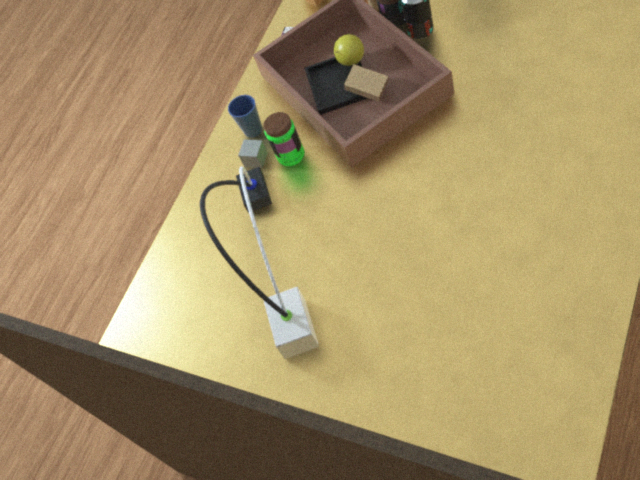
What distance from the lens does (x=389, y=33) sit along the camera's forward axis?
1.872 meters

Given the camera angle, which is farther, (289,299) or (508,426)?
(289,299)

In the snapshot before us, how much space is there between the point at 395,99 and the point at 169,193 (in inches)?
43.26

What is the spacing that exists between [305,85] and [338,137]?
267 millimetres

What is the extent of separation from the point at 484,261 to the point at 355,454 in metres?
0.653

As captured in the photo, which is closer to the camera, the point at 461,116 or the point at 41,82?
the point at 461,116

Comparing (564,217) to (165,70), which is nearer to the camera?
(564,217)

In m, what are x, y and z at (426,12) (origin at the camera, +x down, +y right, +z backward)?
(-0.540, 0.253, -1.842)

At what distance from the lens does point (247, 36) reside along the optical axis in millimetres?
2970

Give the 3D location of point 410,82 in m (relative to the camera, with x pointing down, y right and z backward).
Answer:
(-0.374, 0.215, -1.840)

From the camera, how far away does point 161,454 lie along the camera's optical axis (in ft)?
6.232

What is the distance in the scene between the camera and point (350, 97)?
6.031 ft

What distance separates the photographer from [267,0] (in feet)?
10.005

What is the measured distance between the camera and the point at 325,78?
1908 millimetres

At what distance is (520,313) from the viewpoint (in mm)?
1482

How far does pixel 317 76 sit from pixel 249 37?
1.141m

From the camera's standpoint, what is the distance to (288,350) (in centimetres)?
152.2
